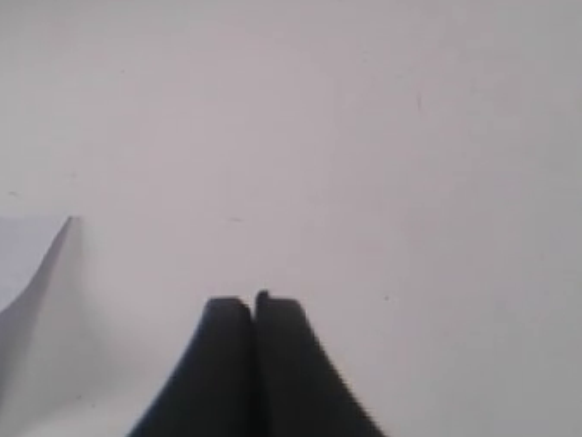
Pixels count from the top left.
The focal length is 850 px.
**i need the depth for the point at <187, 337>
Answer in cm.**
around 35.8 cm

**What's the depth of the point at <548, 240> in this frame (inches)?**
around 15.3 in

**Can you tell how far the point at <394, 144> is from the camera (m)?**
around 0.430 m

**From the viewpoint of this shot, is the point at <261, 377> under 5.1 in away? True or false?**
true

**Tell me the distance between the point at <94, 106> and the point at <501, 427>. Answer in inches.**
around 10.1 in

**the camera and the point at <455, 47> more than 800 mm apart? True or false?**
false

